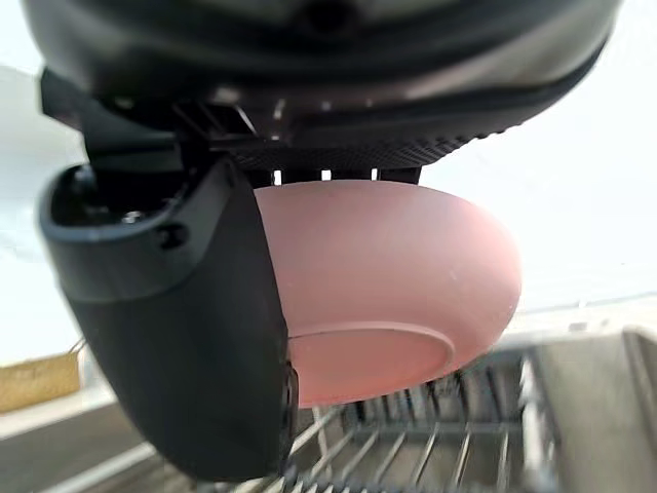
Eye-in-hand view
Input: Camera-wise, the surface at column 304, row 437 or the surface at column 243, row 372, which is closer?
Output: the surface at column 243, row 372
Input: From where this photo was taken, how far away is the surface at column 139, row 407? Round it. Spell it out.
Output: six centimetres
Input: Can you tell how far the pink cup located at column 390, row 288 is from the camera? Round it. Spell it out.
Output: nine centimetres
Input: The surface at column 378, row 66: less than 2 centimetres from camera?
Output: nope
